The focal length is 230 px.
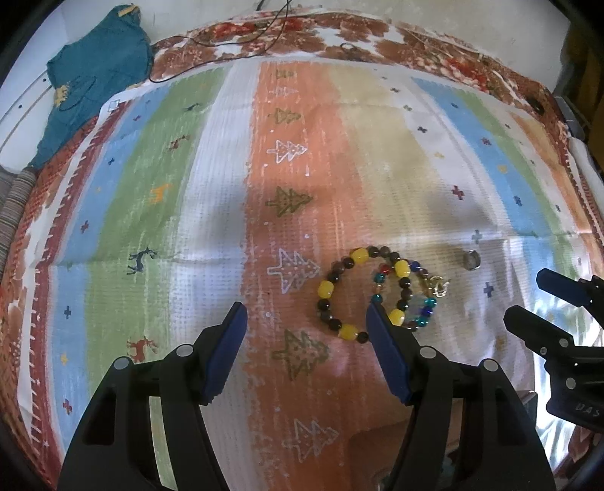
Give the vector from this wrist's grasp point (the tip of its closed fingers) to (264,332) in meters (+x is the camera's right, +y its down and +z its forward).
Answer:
(-0.031, 0.027, 0.033)

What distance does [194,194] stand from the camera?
0.209 meters

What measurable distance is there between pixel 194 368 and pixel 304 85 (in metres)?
0.381

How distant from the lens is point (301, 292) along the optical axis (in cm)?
18.0

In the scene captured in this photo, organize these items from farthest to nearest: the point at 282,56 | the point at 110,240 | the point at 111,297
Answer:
1. the point at 282,56
2. the point at 110,240
3. the point at 111,297

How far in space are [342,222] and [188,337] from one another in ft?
0.534

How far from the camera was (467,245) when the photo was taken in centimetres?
19.5

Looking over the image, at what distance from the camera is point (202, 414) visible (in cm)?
12.9

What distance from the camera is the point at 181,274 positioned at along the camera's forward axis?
17.6 cm

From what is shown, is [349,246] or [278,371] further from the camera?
[349,246]

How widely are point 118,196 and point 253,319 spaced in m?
0.228

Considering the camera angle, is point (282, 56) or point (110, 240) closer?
point (110, 240)

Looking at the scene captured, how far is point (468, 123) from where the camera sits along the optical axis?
0.299 meters

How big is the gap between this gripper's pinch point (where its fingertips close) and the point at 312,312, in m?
0.045

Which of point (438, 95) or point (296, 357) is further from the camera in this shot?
point (438, 95)

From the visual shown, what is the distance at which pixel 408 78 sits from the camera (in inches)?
13.95

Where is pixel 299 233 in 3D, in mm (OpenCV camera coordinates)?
(-5, -13, 198)

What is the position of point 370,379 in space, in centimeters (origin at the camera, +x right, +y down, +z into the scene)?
(4.9, 9.9, 15.2)

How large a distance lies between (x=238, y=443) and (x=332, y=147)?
29.4 centimetres

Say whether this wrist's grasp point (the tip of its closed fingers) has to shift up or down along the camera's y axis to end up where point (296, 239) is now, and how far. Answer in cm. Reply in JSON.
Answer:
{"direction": "up", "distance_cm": 4.3}

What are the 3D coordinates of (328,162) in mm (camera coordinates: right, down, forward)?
(23, -91, 232)

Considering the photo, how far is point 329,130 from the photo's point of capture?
0.255m

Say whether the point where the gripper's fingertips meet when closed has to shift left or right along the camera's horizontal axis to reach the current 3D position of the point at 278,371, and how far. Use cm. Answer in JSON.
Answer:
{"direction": "left", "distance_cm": 2.0}

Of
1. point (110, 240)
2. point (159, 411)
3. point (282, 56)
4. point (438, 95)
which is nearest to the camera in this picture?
point (159, 411)

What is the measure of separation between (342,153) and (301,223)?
0.329 ft

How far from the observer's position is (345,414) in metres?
0.139

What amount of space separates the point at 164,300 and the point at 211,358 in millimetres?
125
